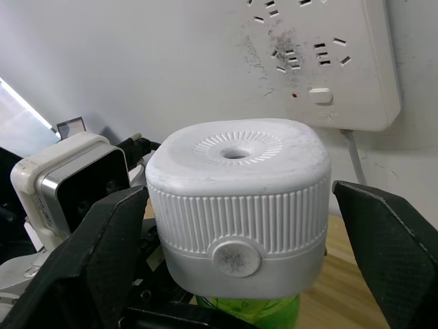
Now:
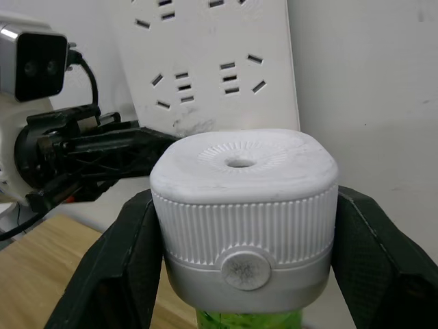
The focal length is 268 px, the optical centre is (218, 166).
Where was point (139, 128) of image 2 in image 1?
moved
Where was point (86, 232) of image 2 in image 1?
hidden
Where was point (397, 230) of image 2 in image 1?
on the gripper
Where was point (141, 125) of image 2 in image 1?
moved
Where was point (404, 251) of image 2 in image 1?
on the gripper
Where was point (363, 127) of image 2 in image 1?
out of view
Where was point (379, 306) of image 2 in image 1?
on the gripper
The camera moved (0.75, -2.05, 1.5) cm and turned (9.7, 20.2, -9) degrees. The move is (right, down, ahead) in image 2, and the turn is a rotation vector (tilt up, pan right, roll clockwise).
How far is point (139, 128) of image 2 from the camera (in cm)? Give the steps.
Match in image 1: it moved, so can't triangulate
Depth by eye: about 14.4 cm
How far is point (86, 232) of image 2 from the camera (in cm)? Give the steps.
Match in image 1: hidden, so can't triangulate
Depth by eye: about 50.6 cm
